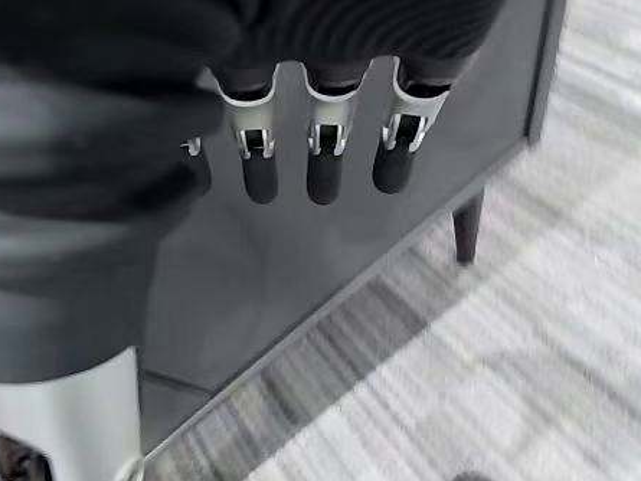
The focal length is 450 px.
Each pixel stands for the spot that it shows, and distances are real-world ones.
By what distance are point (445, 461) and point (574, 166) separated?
0.47 metres

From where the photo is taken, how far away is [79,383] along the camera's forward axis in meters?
0.07

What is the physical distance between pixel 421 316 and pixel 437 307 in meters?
0.03

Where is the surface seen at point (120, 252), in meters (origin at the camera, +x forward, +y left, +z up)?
(0.070, 0.032, -0.002)

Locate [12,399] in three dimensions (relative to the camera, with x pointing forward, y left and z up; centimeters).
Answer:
(6.8, 5.1, -2.6)

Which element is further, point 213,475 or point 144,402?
point 213,475

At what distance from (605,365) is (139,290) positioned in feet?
2.00

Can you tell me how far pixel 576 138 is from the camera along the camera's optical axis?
2.444 ft

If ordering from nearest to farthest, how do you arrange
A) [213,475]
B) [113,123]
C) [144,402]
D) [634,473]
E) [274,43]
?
[113,123] < [274,43] < [144,402] < [634,473] < [213,475]

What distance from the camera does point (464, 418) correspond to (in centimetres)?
55.2

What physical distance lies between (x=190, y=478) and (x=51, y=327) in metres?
0.65

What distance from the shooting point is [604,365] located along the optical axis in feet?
1.79

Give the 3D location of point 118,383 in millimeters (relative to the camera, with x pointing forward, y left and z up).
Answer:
(78, 38, -26)

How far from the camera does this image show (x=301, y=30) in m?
0.08

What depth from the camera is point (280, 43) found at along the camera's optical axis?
0.272 feet

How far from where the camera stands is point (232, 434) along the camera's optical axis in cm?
62.2

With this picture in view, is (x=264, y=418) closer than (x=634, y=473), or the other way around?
(x=634, y=473)

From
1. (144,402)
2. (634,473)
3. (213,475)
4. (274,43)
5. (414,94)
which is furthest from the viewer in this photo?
(213,475)

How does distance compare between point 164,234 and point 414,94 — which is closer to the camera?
point 164,234

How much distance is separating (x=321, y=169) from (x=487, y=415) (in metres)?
0.48

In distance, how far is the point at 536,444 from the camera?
1.696ft

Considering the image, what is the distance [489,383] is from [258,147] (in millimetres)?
514

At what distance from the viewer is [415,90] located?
135mm
